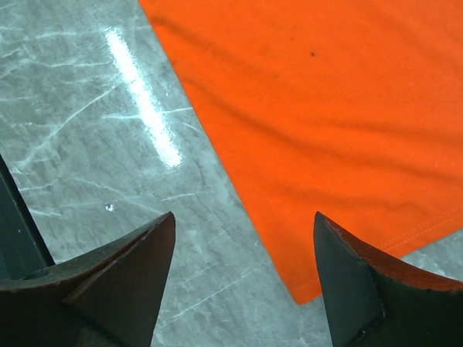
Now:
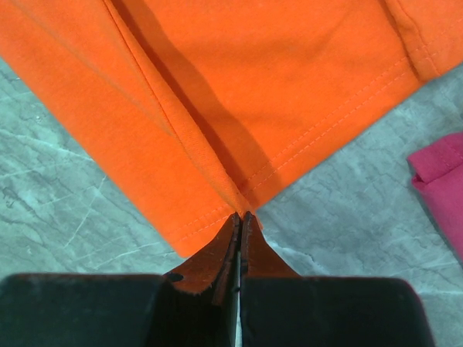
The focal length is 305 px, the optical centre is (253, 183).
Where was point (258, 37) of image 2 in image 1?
[461, 132]
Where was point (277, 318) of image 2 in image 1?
on the gripper
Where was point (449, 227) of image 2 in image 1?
out of view
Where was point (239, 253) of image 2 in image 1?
on the gripper
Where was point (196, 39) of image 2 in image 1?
[425, 126]
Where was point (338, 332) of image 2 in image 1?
on the gripper
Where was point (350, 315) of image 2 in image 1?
on the gripper
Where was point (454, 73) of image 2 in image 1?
out of view
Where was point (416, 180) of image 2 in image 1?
out of view
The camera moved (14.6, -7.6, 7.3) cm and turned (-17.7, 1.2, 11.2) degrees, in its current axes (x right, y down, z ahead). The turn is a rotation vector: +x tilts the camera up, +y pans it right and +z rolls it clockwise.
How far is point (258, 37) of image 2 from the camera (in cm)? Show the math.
Same point in image 1: (461, 132)
Lens distortion: small
Without the rotation = (461, 132) rotated by (17.7, -1.2, -11.2) degrees = (453, -18)
Parallax in x = 453 - 258 = 195 px
Pixels from centre = 453 - 253 = 200 px
Depth = (focal length * move right - pixels from centre * move ahead) / parallax = (305 * 14.6 - 200 * 7.3) / 195 = (4453 - 1460) / 195 = 2993 / 195 = 15.3 cm
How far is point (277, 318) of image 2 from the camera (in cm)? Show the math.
Same point in image 1: it moves with the camera, so can't triangulate
Estimated depth ≈ 3.1 cm
